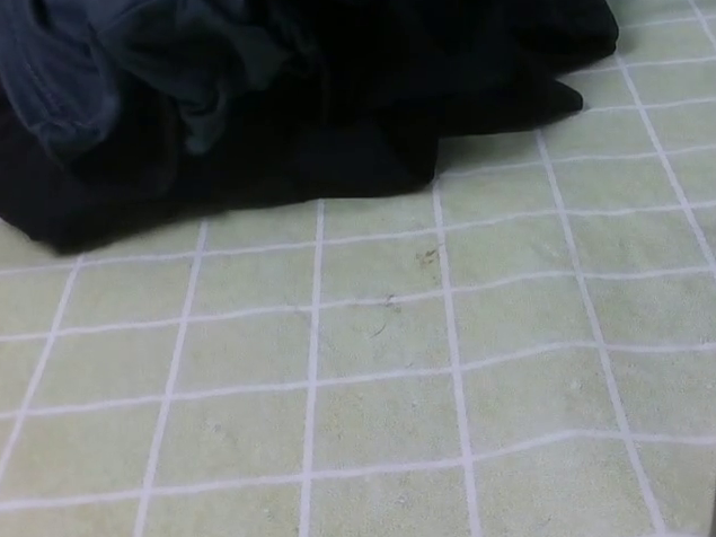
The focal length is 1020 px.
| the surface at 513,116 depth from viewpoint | 44.1 cm |
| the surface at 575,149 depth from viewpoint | 42.5 cm |
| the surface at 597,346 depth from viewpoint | 32.9 cm |
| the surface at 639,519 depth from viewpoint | 27.4 cm |
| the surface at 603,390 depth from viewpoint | 31.3 cm |
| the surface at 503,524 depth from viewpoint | 28.0 cm |
